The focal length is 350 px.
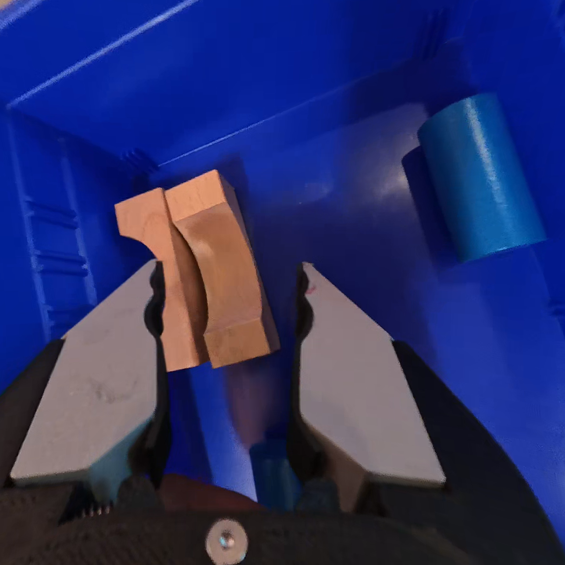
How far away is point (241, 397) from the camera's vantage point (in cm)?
18.9

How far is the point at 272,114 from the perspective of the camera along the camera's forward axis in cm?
19.6

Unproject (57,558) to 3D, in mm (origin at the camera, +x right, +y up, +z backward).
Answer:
(-31, -37, -42)

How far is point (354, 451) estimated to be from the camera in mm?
67

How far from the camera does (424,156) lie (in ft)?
0.56

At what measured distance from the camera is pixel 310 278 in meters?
0.12

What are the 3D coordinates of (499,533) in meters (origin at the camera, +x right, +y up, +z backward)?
(0.033, -0.039, -0.059)

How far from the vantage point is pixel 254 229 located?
0.20 meters

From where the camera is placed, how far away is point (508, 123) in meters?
0.17

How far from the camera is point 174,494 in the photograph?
12.6 centimetres

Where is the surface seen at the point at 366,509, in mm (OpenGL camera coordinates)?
(14, -41, -65)

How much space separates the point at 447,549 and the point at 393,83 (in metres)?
0.19

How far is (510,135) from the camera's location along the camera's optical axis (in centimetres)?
15.6
